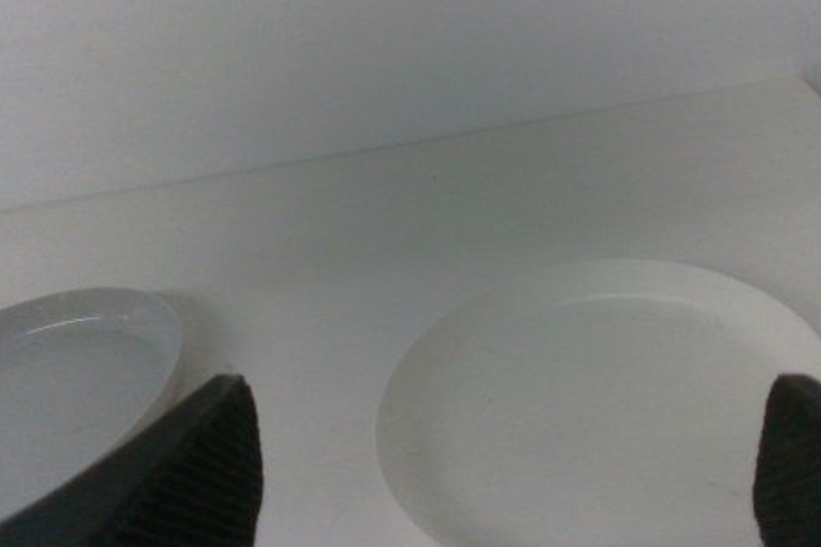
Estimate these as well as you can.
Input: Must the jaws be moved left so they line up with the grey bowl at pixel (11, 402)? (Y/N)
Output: Y
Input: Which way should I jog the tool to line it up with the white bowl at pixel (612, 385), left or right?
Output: right
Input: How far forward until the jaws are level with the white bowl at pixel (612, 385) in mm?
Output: ~213 mm
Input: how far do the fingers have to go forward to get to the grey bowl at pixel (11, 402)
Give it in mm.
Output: ~272 mm
